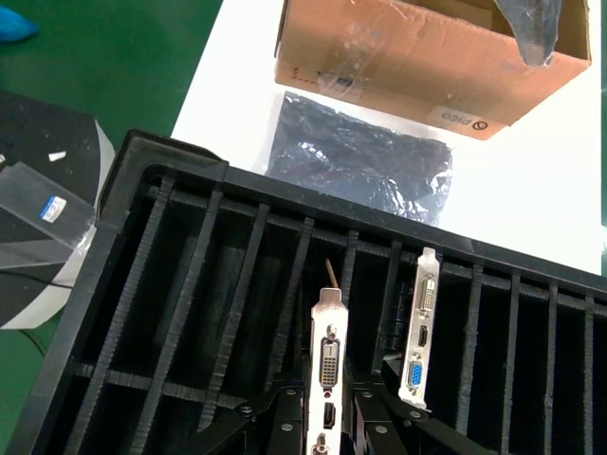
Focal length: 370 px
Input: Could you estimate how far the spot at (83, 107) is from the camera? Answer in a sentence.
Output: From the lens, the spot at (83, 107) is about 43.1 inches away.
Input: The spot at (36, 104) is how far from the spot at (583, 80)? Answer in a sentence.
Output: A straight line from the spot at (583, 80) to the spot at (36, 104) would be 42.4 inches long.
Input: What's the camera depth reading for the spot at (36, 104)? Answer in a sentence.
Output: Seen from the camera, the spot at (36, 104) lies at a depth of 32.5 inches.
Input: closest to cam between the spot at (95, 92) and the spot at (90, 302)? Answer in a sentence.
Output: The spot at (95, 92) and the spot at (90, 302) differ in depth, and the closer of them is the spot at (90, 302).
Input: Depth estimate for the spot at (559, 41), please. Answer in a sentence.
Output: The range from the camera to the spot at (559, 41) is 16.1 inches.
